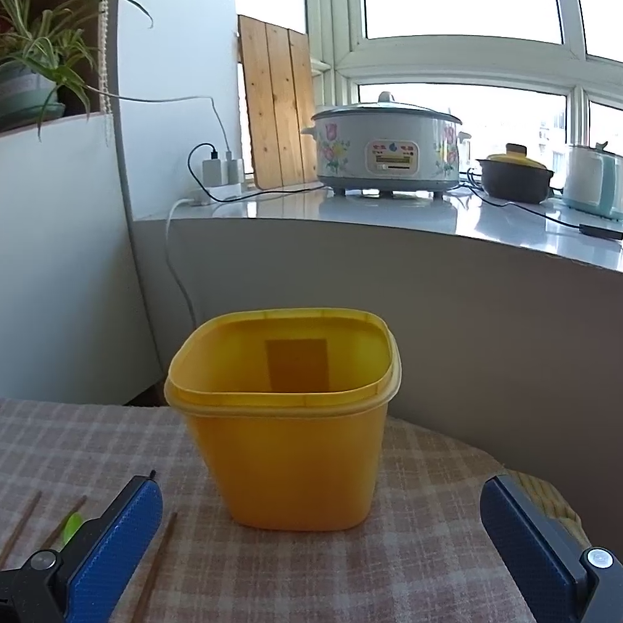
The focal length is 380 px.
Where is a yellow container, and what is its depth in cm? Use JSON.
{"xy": [292, 427], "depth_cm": 20.1}
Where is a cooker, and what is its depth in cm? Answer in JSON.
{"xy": [391, 144], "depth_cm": 48.9}
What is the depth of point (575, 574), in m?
0.056
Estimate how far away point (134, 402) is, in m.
0.683
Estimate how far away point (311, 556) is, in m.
0.255
